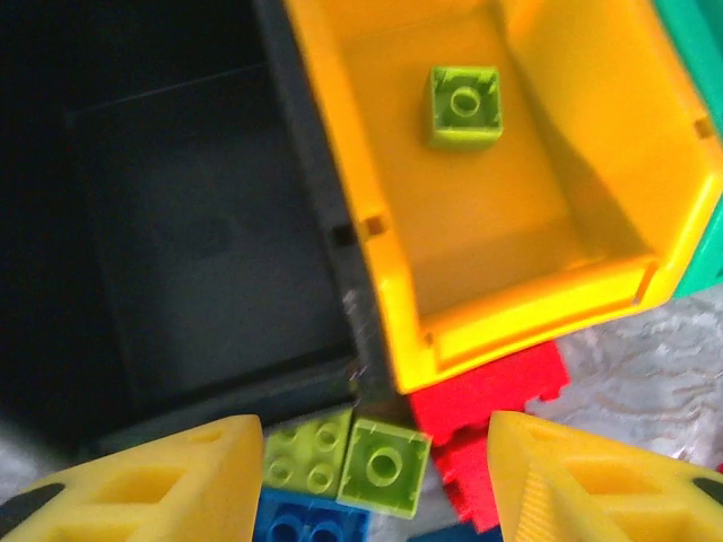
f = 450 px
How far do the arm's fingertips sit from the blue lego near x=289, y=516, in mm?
About 107 mm from the blue lego near x=289, y=516.
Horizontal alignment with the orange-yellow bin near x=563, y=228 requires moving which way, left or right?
For the orange-yellow bin near x=563, y=228, it's right.
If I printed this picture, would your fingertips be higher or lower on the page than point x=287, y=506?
In the picture, the fingertips appear higher than point x=287, y=506.
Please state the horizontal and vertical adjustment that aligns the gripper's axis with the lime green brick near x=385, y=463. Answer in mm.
Move the gripper 6 mm right and 77 mm down.
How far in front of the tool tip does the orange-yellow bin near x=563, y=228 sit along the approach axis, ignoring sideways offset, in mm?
135 mm.
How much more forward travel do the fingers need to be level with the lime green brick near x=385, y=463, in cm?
Around 6.0 cm to go.
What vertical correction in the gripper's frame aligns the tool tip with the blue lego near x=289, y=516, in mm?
In the end effector's frame, the vertical correction needed to align with the blue lego near x=289, y=516 is 91 mm down.
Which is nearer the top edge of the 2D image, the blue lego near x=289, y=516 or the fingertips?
The fingertips are nearer the top of the 2D image than the blue lego near x=289, y=516.
